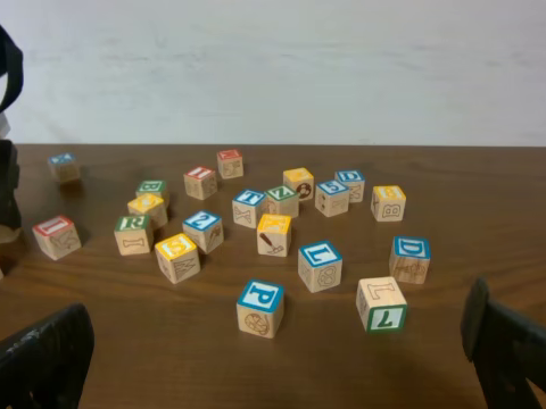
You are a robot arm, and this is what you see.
<question>Please report the distance between the lens and the spot at pixel (39,115). Reply in plain English.</question>
<answer>The spot at pixel (39,115) sits 620 millimetres from the camera.</answer>
<question>which is nearer, the spot at pixel (54,143) or the spot at pixel (432,166)
Reply in plain English.</question>
<answer>In this photo, of the spot at pixel (54,143) and the spot at pixel (432,166), the one closer to the camera is the spot at pixel (432,166).</answer>
<question>What's the depth of the spot at pixel (249,59) in this frame? Reply in plain English.</question>
<answer>The spot at pixel (249,59) is at a depth of 559 millimetres.</answer>
<question>When you look at this picture and think about how far things are from the camera, which would you say is nearer, the spot at pixel (412,105) or the spot at pixel (3,182)? Reply in plain English.</question>
<answer>Comparing the spot at pixel (412,105) and the spot at pixel (3,182), the smaller distance from the camera belongs to the spot at pixel (3,182).</answer>
<question>Check whether the distance from the camera to the spot at pixel (116,269) exceeds 500 millimetres. (yes/no)</question>
<answer>no</answer>
<question>What's the distance between the spot at pixel (54,143) and the spot at pixel (116,269)? Reply in plain English.</question>
<answer>The estimated distance from the spot at pixel (116,269) to the spot at pixel (54,143) is 402 millimetres.</answer>
